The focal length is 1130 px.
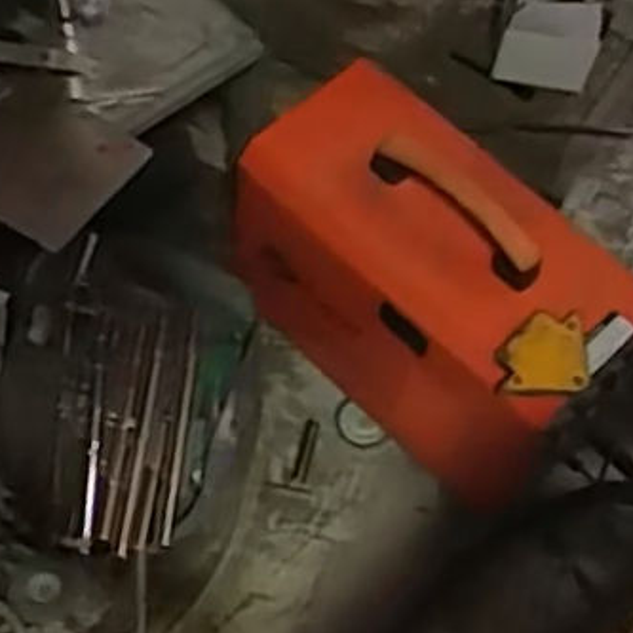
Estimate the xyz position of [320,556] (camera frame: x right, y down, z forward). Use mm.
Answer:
(5, 294, 1377)

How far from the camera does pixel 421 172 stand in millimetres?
1163

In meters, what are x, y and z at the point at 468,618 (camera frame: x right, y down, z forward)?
(0.180, 0.359, 1.325)

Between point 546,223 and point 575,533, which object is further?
point 575,533

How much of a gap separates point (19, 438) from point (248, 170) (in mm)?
377

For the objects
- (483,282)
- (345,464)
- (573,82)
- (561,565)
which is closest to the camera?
(483,282)

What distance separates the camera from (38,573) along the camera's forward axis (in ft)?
4.390

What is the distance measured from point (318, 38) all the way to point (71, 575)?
84.9 cm

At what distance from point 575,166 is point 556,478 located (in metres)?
0.483

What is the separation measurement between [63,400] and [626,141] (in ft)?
3.074

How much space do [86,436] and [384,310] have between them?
347mm

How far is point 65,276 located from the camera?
1347 millimetres

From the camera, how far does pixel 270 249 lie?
128.7cm

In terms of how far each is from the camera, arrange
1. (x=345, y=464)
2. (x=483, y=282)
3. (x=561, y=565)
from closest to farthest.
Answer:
(x=483, y=282) < (x=561, y=565) < (x=345, y=464)

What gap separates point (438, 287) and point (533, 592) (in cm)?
41.0

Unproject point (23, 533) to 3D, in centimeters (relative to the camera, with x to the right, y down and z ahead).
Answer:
(-30.7, 22.7, 117.9)

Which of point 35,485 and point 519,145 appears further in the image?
point 519,145

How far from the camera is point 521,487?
1411 mm

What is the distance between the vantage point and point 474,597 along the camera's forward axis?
133.3cm

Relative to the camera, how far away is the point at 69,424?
1.218 metres

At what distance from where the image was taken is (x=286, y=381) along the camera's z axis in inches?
58.81

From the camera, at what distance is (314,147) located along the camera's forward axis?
47.26 inches
